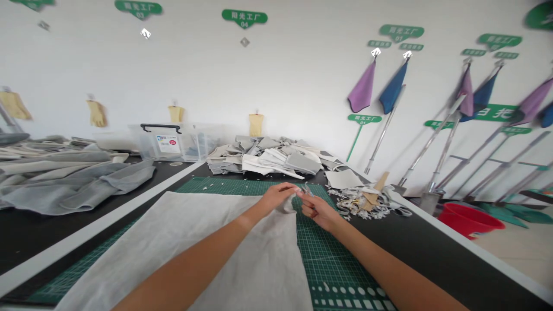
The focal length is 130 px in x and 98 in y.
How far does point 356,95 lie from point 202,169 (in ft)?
4.726

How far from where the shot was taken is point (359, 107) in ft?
3.952

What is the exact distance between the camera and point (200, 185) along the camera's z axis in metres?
0.575

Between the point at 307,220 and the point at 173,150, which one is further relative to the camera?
the point at 173,150

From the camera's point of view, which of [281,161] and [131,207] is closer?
[131,207]

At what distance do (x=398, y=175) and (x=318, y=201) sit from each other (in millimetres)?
1663

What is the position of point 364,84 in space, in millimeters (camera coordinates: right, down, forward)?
(752, -769, 1100)

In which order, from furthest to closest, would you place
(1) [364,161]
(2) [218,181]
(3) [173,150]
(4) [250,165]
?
1. (1) [364,161]
2. (3) [173,150]
3. (4) [250,165]
4. (2) [218,181]

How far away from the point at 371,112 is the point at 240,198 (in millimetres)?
1482

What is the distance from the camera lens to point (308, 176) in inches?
29.52

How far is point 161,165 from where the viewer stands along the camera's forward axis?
0.793 m

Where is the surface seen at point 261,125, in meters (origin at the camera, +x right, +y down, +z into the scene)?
(-0.117, -0.387, 1.319)

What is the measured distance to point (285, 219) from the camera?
0.375 meters

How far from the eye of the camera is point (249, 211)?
324 mm

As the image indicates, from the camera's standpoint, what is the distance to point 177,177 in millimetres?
654

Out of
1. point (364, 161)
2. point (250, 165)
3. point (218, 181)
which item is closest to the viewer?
point (218, 181)

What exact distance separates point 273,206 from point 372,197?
453mm

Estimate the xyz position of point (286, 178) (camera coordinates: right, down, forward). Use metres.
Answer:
(0.068, 0.170, 0.711)

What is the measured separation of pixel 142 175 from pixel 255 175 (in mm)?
510

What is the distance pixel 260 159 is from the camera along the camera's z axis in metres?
0.753

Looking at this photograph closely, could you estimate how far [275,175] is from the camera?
737 millimetres

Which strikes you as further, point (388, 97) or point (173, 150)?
point (388, 97)

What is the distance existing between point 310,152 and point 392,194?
1.713 ft
